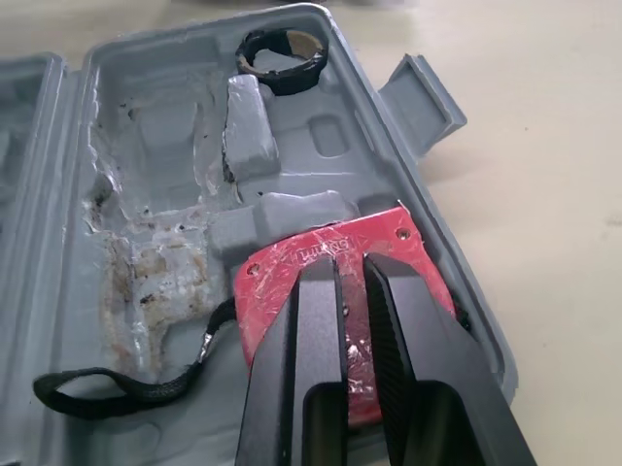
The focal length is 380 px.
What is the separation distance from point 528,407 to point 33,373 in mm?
139

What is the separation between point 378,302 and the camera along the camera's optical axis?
80 mm

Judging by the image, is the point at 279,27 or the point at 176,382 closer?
the point at 176,382

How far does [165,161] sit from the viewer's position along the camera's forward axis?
168mm

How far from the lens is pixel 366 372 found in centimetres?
8.7

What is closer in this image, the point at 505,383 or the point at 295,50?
the point at 505,383

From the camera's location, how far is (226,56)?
7.56 inches

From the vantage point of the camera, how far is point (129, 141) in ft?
0.572

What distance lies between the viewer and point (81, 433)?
10.2cm

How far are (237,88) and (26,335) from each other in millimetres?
122

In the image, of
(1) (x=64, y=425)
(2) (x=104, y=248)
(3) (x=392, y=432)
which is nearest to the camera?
(3) (x=392, y=432)

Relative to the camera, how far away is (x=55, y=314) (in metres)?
0.112

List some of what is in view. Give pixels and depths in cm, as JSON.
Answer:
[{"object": "black strap", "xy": [118, 387], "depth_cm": 10.3}]

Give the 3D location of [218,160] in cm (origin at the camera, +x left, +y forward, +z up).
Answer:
(4.1, 16.6, 3.2)

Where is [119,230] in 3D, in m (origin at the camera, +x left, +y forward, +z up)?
(0.074, 0.144, 0.001)

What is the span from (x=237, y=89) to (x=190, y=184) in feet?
0.156

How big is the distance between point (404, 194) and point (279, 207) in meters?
0.045

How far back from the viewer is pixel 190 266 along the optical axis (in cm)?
13.1
